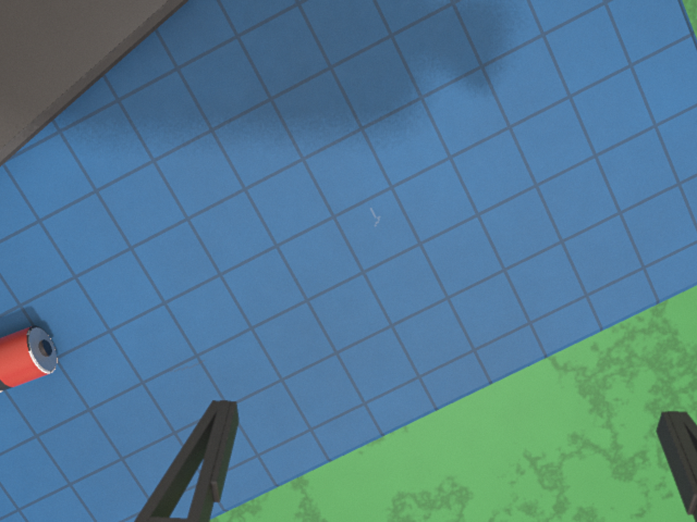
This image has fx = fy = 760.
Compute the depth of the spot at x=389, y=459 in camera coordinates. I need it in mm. 1076
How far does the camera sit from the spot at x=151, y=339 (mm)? 224
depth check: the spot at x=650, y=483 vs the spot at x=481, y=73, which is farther spot at x=650, y=483
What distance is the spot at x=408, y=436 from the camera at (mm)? 1068
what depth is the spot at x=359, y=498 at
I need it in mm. 1091
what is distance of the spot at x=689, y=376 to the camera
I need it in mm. 1049
